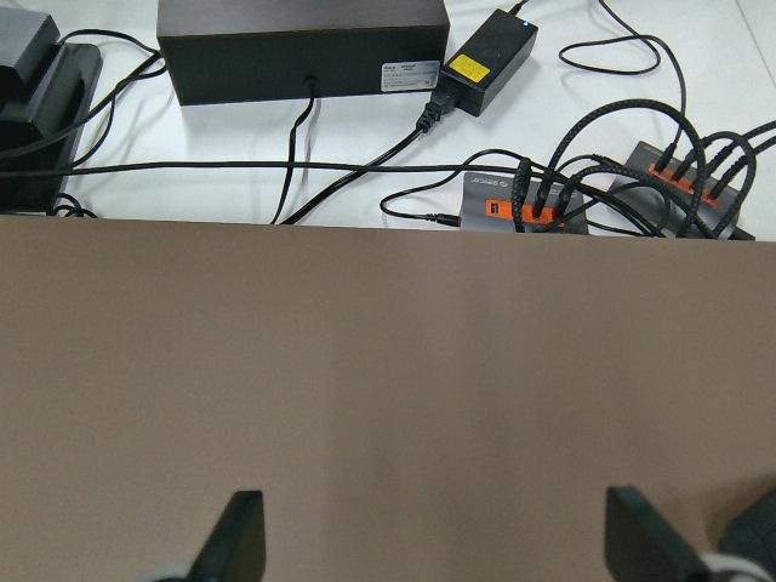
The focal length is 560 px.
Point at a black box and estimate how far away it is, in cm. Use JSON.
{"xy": [230, 49], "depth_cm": 43.7}
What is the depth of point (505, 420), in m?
0.30
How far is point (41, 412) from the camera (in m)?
0.29
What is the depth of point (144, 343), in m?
0.31
